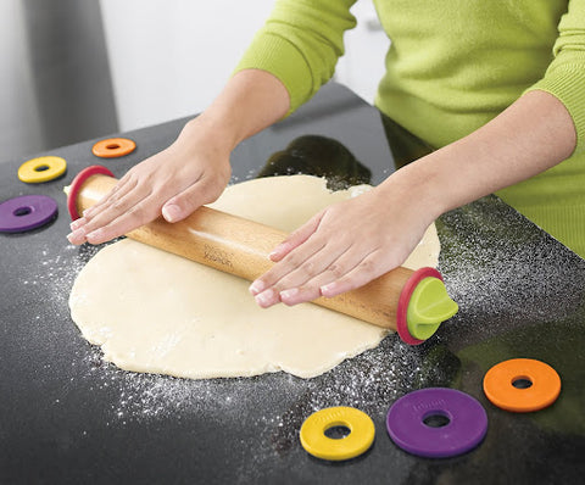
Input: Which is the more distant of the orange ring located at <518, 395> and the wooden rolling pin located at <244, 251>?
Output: wooden rolling pin
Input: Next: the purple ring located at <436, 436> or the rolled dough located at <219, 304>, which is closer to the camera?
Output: purple ring
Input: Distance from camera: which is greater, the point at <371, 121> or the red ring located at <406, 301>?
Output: point at <371, 121>
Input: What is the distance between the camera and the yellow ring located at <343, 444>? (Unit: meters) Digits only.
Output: 0.812
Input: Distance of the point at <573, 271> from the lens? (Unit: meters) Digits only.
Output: 0.964
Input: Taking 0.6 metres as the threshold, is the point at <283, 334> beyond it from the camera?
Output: yes
